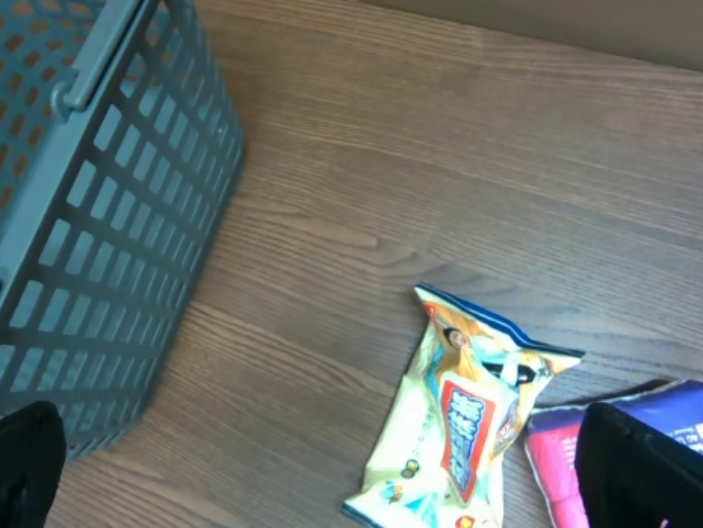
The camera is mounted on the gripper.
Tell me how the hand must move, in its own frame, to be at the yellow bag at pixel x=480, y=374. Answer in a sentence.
In the end effector's own frame, reaching the yellow bag at pixel x=480, y=374 takes a move of 0.12 m to the right, 0.16 m down and 0.21 m forward.
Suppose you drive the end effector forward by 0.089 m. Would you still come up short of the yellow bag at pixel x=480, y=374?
yes
